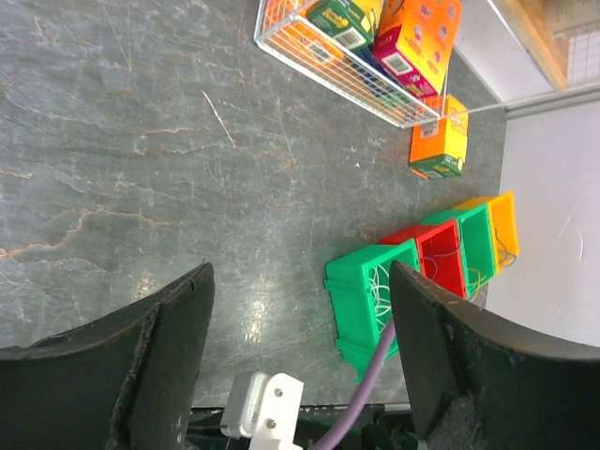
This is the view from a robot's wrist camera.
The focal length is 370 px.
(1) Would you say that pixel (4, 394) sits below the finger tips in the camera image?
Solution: yes
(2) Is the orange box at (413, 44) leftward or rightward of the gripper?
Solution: right
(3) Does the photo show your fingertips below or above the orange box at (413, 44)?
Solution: below
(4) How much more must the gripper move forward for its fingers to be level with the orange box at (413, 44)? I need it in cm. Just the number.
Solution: 38.8
